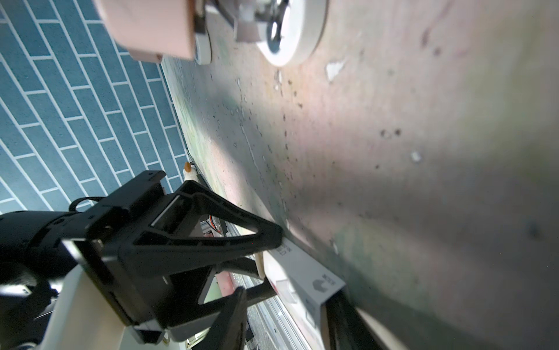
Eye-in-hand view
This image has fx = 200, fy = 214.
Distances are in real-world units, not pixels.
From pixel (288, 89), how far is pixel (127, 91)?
671 millimeters.
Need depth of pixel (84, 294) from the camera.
88 millimeters.
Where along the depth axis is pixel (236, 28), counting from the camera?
53 millimeters.
